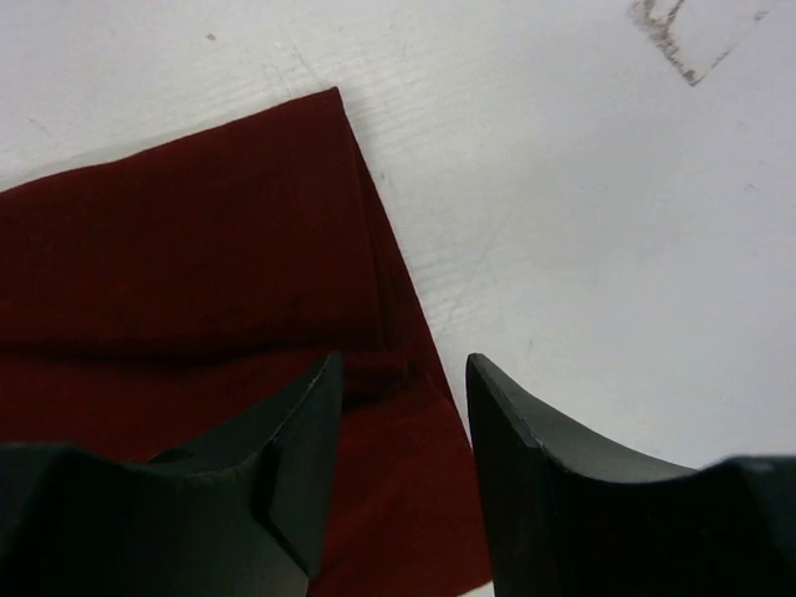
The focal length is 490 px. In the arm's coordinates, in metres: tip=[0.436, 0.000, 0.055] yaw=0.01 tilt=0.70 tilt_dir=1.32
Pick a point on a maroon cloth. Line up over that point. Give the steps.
Maroon cloth: at (180, 274)
Spot straight below the gripper: (380, 329)
Error right in the image ≈ -0.072 m
Error up in the image ≈ 0.024 m
Image right, in the arm's axes = (cos(yaw), sin(yaw)) = (cos(0.01), sin(0.01)) = (1.000, 0.010)
Image up, in the arm's axes = (-sin(yaw), cos(yaw)) = (-0.010, 1.000)
Move = error right × image right + error up × image up = -0.072 × (1.000, 0.010) + 0.024 × (-0.010, 1.000) = (-0.072, 0.023) m
New position = tip + move = (0.436, 0.000) + (-0.072, 0.023) = (0.364, 0.023) m
Length of the move = √((-0.072)² + 0.023²) = 0.076 m
Lined up before the move (within 0.02 m)? 0.076 ≥ 0.02, so no
